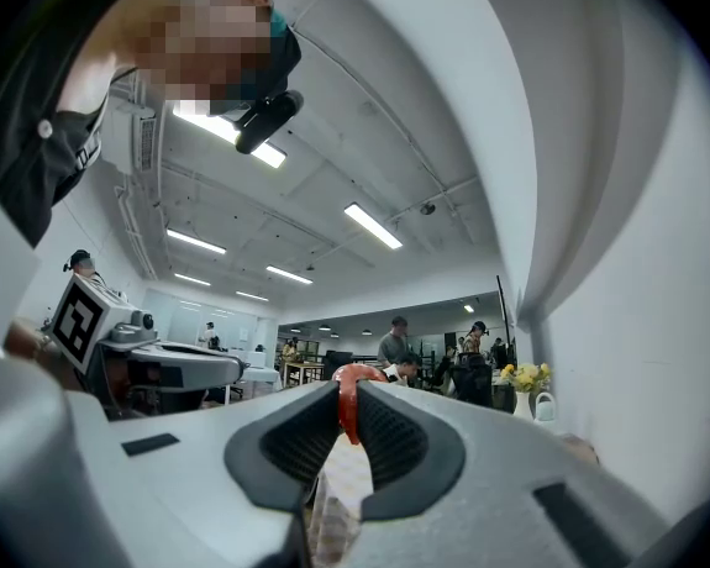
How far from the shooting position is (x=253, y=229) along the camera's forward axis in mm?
3796

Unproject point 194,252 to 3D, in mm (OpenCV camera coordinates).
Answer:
(-4957, -1023, 4636)

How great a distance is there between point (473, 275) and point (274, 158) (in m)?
3.498

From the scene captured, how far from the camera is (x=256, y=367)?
264.8 cm

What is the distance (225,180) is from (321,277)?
4190mm

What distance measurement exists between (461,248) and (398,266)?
1468mm

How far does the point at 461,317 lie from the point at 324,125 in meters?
5.756

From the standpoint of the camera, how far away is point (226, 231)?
3.858 meters

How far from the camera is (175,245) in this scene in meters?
4.146

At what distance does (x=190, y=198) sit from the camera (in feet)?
8.986

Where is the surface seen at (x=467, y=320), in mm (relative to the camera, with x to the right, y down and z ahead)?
(3402, 1078, 5117)

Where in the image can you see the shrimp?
(348,384)

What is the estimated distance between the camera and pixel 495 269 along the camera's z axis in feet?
9.296

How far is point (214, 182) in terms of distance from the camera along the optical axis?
2.335 m

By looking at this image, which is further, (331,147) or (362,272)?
(362,272)

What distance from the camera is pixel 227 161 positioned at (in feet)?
6.696

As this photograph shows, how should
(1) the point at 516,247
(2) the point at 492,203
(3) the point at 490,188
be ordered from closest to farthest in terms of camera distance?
(1) the point at 516,247 < (3) the point at 490,188 < (2) the point at 492,203

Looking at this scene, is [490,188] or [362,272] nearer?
[490,188]
